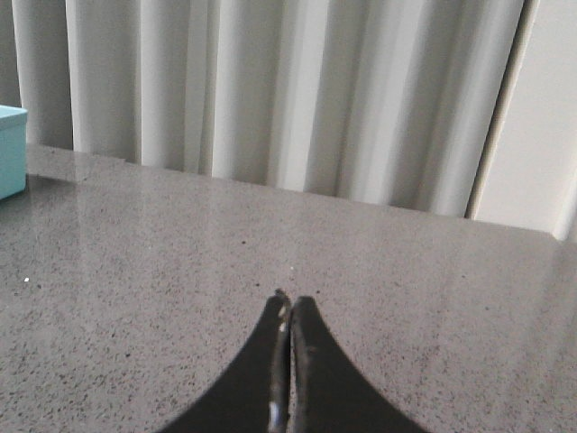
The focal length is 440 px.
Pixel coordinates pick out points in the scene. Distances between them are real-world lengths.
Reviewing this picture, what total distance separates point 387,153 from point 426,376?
394 mm

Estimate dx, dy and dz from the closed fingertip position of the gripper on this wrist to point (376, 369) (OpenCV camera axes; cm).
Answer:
(6.4, 9.3, 22.5)

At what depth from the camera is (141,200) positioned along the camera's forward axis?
0.594 m

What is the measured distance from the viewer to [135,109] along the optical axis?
0.723m

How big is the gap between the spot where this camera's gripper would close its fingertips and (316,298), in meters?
0.313

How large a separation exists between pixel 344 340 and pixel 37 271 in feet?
0.939

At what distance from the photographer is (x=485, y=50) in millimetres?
599

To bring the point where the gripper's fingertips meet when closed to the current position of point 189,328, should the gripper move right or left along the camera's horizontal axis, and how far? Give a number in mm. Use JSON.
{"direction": "left", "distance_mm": 84}

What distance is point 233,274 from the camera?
0.447 meters

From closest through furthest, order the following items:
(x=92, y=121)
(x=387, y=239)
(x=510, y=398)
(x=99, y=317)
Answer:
(x=510, y=398) → (x=99, y=317) → (x=387, y=239) → (x=92, y=121)

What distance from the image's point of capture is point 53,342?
0.329 meters

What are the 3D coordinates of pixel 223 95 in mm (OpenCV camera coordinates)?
(-105, -170, 674)

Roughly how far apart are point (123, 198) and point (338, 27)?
0.377 metres

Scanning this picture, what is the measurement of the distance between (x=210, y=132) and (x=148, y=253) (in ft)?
0.985

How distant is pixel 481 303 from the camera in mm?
452

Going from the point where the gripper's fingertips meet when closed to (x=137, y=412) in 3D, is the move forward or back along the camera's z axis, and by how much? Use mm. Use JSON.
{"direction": "forward", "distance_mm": 162}

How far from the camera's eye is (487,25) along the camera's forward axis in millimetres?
590

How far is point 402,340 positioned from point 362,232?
220 mm

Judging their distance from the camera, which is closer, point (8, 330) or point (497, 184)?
point (8, 330)

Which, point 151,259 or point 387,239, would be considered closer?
point 151,259

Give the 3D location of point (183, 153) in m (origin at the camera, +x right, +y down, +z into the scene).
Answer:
(-0.180, -0.088, 0.735)

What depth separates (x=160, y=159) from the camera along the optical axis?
732mm

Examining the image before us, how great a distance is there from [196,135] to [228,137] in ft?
0.195

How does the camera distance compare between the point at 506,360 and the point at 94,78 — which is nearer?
the point at 506,360

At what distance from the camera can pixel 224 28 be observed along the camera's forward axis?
0.635 m

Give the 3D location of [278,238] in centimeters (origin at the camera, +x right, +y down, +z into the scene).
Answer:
(-1.7, 3.9, 53.7)

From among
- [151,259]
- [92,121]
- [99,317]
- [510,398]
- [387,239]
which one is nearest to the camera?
[510,398]
